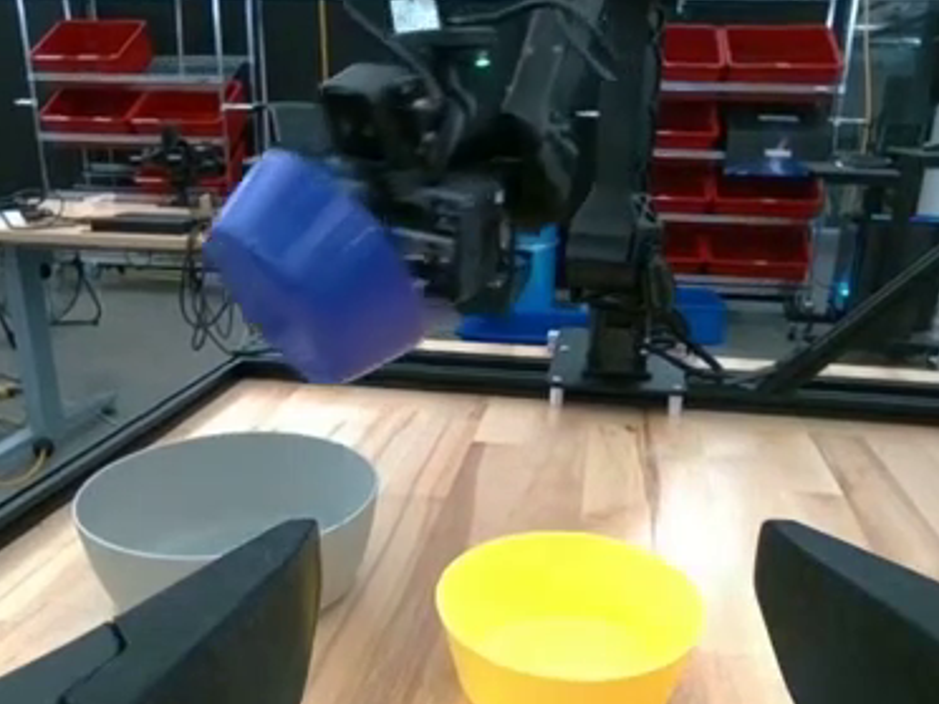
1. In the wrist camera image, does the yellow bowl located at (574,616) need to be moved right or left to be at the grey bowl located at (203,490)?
Left
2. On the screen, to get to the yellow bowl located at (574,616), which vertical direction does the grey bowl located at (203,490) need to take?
Down
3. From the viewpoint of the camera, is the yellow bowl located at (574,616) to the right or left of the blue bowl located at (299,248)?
Right
